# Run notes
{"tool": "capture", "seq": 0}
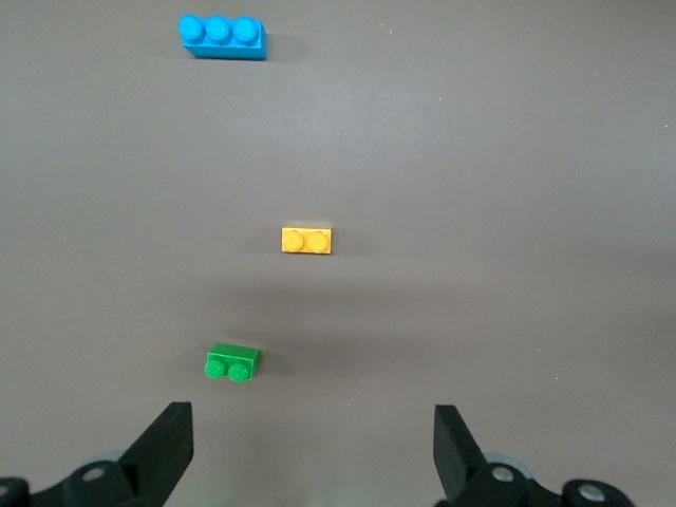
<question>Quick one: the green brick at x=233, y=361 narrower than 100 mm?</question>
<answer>yes</answer>
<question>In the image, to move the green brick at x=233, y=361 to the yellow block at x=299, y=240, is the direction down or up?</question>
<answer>up</answer>
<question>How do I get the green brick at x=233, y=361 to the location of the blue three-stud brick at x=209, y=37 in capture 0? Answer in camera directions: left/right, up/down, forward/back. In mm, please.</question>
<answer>8 mm left, 389 mm up, 76 mm back</answer>
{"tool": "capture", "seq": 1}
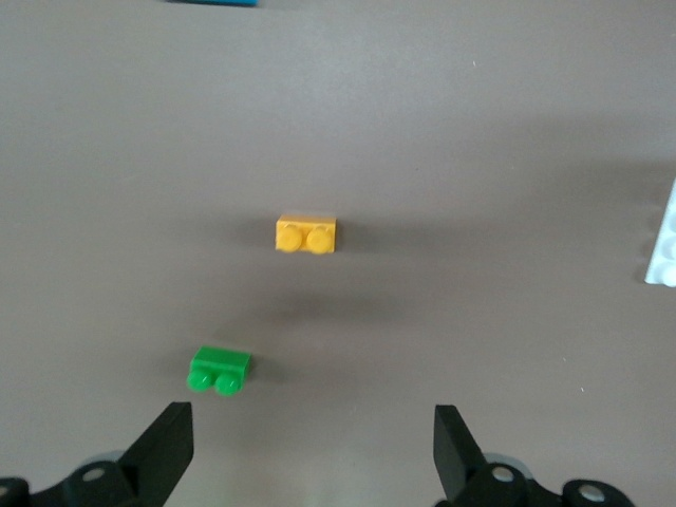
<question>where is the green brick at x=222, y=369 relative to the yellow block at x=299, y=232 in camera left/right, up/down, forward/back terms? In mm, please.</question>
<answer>94 mm left, 157 mm down, 39 mm forward</answer>
